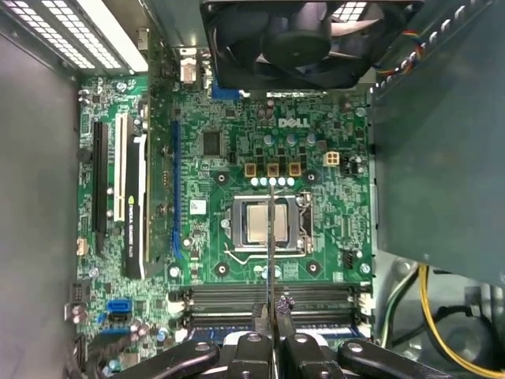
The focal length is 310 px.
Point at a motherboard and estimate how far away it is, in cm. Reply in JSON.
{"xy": [183, 162], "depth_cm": 26.3}
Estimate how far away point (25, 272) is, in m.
0.20
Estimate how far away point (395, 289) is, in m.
0.25
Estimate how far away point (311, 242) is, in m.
0.26
